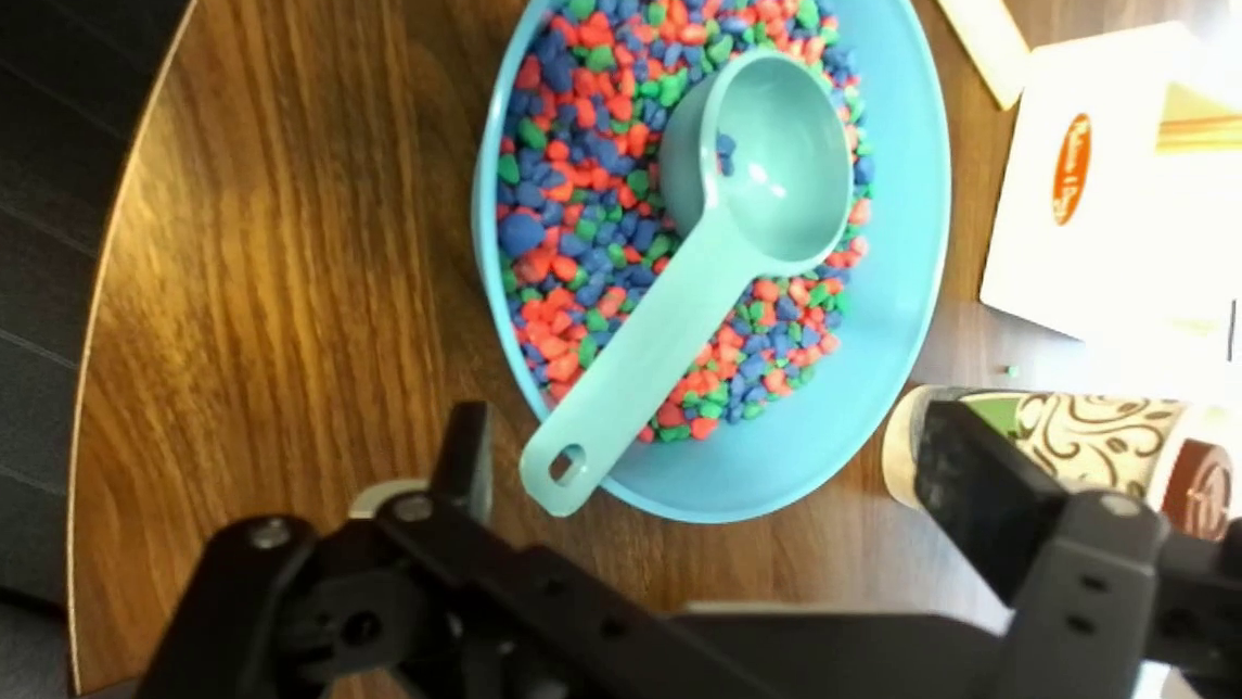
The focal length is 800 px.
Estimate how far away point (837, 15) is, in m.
0.256
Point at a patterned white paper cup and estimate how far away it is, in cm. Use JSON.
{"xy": [1106, 439], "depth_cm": 29.7}
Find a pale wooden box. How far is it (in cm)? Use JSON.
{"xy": [1036, 265], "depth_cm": 38.3}
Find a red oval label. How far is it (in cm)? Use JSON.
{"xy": [1072, 169], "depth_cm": 37.6}
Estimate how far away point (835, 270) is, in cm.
27.1
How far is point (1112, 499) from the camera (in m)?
0.117
